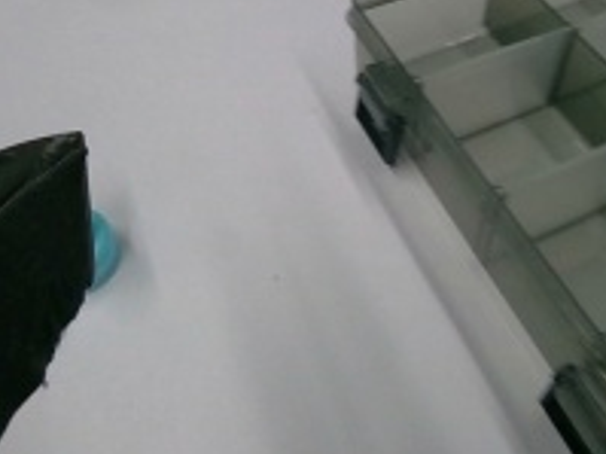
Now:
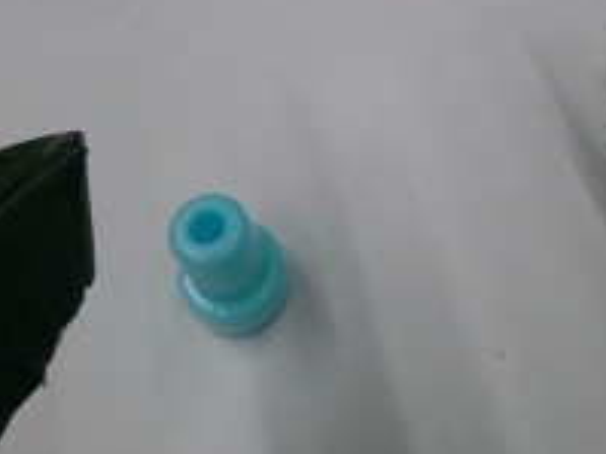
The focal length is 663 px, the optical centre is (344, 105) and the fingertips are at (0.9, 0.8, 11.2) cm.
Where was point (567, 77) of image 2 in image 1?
[329, 84]
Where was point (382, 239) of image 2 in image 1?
[190, 211]
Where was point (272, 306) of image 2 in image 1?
[106, 267]
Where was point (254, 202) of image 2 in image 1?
[95, 197]
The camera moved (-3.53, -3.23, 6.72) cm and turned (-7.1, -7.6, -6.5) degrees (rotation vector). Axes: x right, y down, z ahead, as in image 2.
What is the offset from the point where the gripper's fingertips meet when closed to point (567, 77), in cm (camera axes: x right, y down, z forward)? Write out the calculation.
Match in image 1: (329, 84)
Lens distortion: small
Without the rotation = (329, 84) rotated by (7.1, 7.6, 6.5) degrees = (425, 4)
Shift in x = 425 − 567 = -142 px
Pixels from centre = 425 − 344 = 81 px
Depth = (focal length × move right − pixels from centre × move ahead) ÷ shift = (663 × (-3.53) − 81 × 6.72) ÷ (-142) = (-2340.39 − 544.32) ÷ (-142) = -2884.71 ÷ (-142) = 20.3 cm
Right of the camera = (x − centre x) × depth ÷ focal length = (567 − 344) × 20.3 ÷ 663 = 6.8 cm
Down from the camera = (y − centre y) × depth ÷ focal length = (77 − 105) × 20.3 ÷ 663 = -0.9 cm
From the fingertips = (right, down, depth) − fingertips = (6.8, -0.9, 20.3) − (0.9, 0.8, 11.2) = (5.9, -1.7, 9.1) cm
Between the fingers? no
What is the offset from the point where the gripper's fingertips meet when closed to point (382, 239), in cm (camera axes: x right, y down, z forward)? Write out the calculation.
Match in image 1: (190, 211)
Lens distortion: small
Without the rotation = (190, 211) rotated by (7.1, 7.6, 6.5) degrees = (275, 114)
Shift in y = 114 − 239 = -125 px
Pixels from centre = 114 − 105 = 9 px
Depth = (focal length × move down − pixels from centre × move ahead) ÷ shift = (663 × (-3.23) − 9 × 6.72) ÷ (-125) = (-2141.49 − 60.48) ÷ (-125) = -2201.97 ÷ (-125) = 17.6 cm
Right of the camera = (x − centre x) × depth ÷ focal length = (382 − 344) × 17.6 ÷ 663 = 1.0 cm
Down from the camera = (y − centre y) × depth ÷ focal length = (239 − 105) × 17.6 ÷ 663 = 3.6 cm
From the fingertips = (right, down, depth) − fingertips = (1.0, 3.6, 17.6) − (0.9, 0.8, 11.2) = (0.1, 2.8, 6.4) cm
Between the fingers? no
